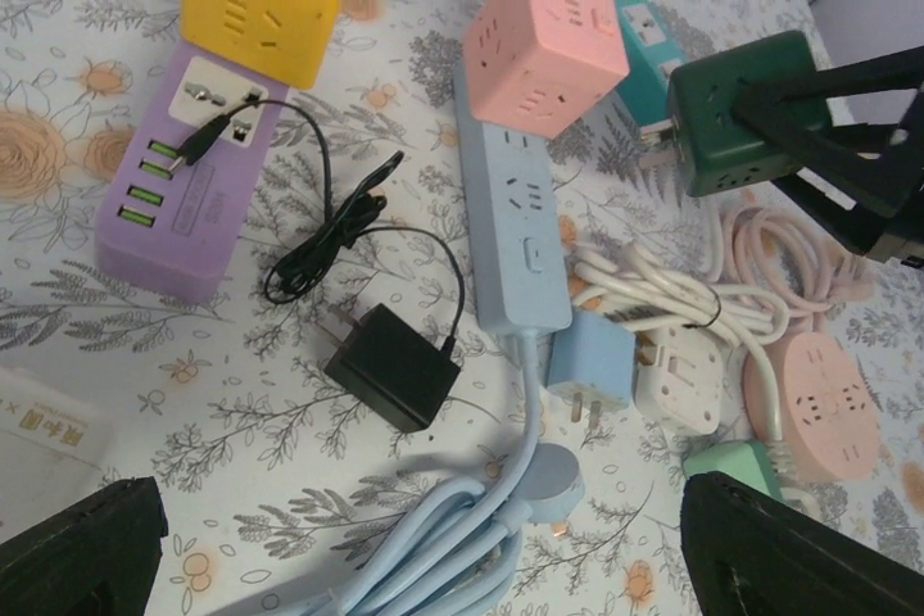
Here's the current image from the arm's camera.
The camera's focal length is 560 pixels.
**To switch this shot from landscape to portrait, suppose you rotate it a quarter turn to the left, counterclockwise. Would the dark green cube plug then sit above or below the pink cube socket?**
above

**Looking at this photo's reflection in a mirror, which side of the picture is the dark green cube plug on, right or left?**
left

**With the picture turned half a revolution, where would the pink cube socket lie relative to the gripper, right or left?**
left

